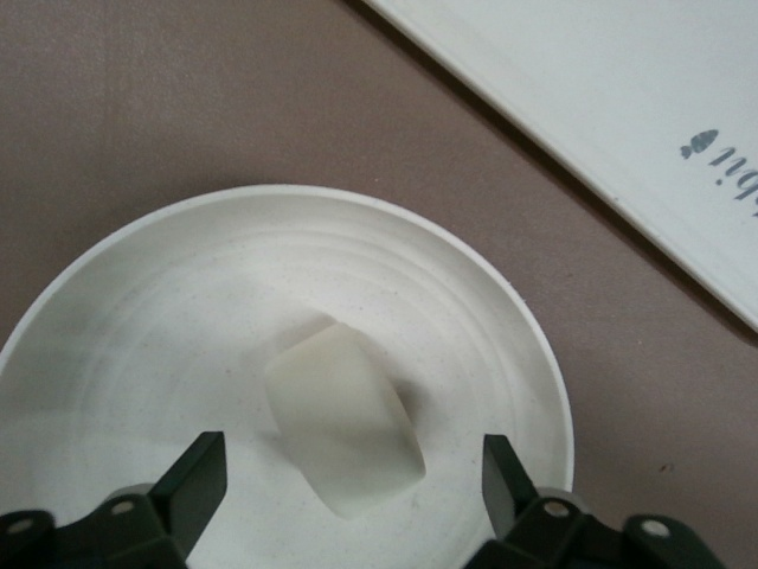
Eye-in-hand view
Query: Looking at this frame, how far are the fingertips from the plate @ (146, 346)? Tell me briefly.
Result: Distance from the fingertips to the plate @ (146, 346): 8.4 centimeters.
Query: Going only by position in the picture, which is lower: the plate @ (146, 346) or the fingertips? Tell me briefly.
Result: In the picture, the fingertips appear lower than the plate @ (146, 346).
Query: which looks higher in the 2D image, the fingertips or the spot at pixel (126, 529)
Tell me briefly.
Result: In the 2D image, the fingertips appear higher than the spot at pixel (126, 529).
